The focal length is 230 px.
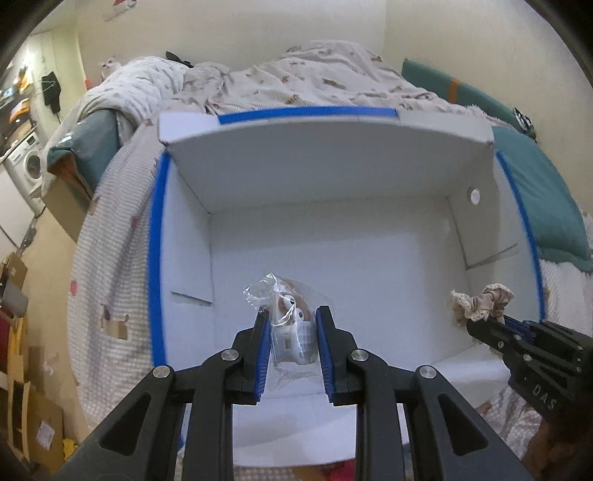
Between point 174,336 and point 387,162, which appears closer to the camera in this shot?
point 174,336

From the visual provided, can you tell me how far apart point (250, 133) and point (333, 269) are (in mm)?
159

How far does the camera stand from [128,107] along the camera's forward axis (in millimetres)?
355

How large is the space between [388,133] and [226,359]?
0.20 meters

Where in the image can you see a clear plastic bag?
[287,326]

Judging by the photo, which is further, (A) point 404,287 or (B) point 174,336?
(A) point 404,287

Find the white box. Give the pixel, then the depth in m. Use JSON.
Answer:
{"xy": [334, 241], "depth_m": 0.252}

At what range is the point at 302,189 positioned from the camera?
0.24m

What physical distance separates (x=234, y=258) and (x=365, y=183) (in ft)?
0.55

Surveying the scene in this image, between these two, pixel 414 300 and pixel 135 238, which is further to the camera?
pixel 135 238

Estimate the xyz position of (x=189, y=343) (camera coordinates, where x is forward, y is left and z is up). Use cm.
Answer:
(15.5, 8.2, -7.2)

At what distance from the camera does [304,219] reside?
25.8 cm

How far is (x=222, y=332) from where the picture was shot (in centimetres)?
22.3

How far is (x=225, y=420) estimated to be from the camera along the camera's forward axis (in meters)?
0.05

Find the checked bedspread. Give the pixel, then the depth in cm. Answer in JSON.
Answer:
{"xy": [111, 259], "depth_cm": 25.3}

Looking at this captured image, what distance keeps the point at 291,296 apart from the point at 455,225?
0.896 feet

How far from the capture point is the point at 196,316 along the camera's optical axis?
0.18 meters

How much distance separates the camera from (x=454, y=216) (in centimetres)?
26.1

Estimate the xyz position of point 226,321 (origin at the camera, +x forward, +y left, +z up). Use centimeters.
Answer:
(22.6, 7.1, -7.4)

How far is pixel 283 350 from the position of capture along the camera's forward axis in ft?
0.35
